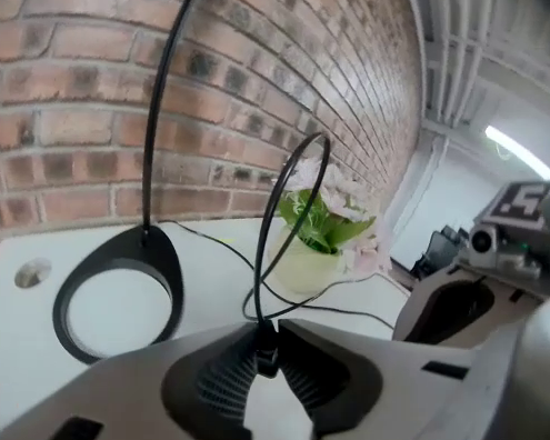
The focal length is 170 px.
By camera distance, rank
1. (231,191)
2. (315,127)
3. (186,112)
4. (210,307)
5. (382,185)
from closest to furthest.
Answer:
(210,307), (186,112), (231,191), (315,127), (382,185)

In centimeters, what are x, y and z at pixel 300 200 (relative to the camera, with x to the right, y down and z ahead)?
(3.6, -2.8, 23.6)

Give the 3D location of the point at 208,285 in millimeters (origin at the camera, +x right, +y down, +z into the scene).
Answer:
(-88, 85, 200)

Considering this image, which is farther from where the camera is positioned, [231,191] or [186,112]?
[231,191]

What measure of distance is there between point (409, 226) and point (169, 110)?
11.726 feet

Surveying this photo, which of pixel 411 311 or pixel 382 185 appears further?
pixel 382 185

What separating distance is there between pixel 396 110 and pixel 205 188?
1.288m

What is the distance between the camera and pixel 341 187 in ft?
0.794

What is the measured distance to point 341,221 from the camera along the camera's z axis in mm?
232

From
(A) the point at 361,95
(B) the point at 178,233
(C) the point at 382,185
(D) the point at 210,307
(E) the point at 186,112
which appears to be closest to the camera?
(D) the point at 210,307

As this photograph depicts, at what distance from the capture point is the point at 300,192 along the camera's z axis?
232mm

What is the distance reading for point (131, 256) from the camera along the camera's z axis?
164 mm

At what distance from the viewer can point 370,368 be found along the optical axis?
37 millimetres

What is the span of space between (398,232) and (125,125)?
3.528 metres

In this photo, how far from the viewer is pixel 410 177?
2.678 m

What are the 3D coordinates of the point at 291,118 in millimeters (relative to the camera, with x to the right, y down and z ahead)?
(42, -248, 381)

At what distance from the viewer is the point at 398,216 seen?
111.03 inches

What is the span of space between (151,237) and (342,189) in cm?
28.8

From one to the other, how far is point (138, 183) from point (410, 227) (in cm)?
361.0

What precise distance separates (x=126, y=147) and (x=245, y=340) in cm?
28.6

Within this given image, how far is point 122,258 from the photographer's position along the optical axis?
0.508 ft

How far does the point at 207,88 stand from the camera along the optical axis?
0.226m

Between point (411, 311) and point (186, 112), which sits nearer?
point (411, 311)
